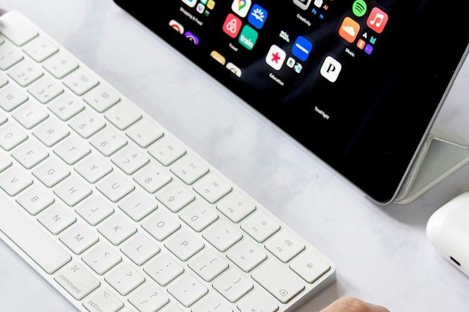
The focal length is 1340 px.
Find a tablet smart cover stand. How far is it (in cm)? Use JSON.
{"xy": [434, 165], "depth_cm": 79.0}
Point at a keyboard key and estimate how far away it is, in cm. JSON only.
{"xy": [14, 223], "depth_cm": 76.8}
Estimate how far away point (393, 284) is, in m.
0.753
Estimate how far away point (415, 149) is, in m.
0.758
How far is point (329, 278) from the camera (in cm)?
74.6
